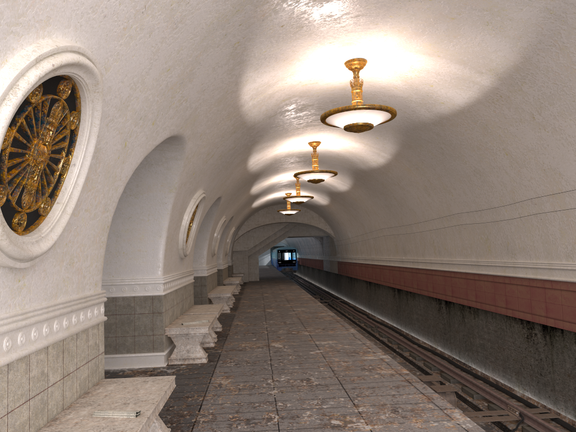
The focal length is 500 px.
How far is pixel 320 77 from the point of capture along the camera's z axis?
708cm

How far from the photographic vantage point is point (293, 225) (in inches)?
1079

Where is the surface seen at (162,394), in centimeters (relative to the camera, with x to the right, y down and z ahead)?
(-91, 130, 363)

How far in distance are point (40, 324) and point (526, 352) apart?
7.65m

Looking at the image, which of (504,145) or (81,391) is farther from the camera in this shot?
(504,145)

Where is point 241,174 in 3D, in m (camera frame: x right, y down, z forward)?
(-1.09, -0.98, 11.68)

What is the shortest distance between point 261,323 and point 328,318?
1.56 m

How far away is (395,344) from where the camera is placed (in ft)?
43.4

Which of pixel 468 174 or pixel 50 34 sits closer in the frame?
pixel 50 34

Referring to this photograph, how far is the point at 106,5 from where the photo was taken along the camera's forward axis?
2.71 m

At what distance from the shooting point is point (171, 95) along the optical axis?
177 inches

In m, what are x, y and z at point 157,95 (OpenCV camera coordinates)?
(-1.10, -1.01, 4.18)

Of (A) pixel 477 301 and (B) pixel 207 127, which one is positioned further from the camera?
(A) pixel 477 301

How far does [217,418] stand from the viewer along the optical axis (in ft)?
15.1

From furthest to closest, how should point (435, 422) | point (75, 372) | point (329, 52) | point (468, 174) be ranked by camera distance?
point (468, 174)
point (329, 52)
point (435, 422)
point (75, 372)

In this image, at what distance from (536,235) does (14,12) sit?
7.40 metres

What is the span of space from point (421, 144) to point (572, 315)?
4.00m

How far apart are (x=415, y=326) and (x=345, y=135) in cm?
630

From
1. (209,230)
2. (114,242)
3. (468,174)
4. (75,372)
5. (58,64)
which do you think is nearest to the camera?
(58,64)

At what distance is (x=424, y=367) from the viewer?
1062 cm

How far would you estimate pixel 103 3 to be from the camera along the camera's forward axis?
2679 millimetres

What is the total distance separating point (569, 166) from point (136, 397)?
5.70 m

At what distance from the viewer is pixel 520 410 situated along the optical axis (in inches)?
275
